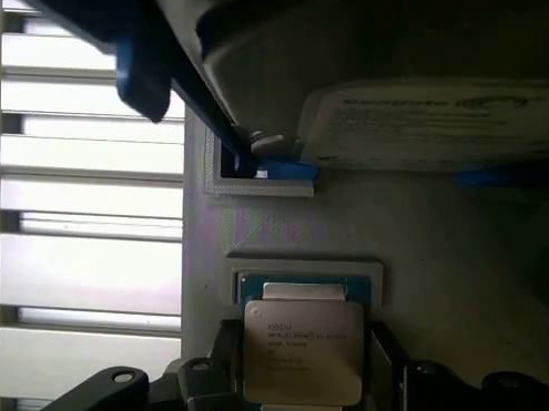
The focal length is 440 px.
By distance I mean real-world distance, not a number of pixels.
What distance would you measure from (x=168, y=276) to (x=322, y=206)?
0.223ft

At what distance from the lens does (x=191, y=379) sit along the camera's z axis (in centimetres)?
10.1

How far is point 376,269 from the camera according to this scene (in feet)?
0.516

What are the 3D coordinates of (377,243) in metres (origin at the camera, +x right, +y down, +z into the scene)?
(0.039, 0.014, 0.166)

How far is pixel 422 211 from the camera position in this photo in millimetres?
166

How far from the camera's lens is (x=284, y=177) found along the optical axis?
0.151m

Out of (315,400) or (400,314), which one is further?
(400,314)

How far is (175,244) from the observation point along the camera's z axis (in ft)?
0.573

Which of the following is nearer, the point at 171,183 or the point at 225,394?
the point at 225,394

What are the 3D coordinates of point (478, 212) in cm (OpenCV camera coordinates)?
(7.7, 0.3, 16.6)

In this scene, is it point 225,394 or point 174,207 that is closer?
point 225,394

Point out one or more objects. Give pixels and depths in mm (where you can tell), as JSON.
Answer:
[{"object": "cpu", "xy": [302, 353], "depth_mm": 145}, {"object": "hard drive", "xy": [466, 123]}]

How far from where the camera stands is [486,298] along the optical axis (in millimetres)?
167

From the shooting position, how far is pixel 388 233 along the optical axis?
0.166 metres

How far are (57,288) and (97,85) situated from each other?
3.33 inches

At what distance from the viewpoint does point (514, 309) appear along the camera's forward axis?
0.548 ft

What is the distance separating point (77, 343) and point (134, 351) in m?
0.025

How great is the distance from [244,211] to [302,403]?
71 millimetres
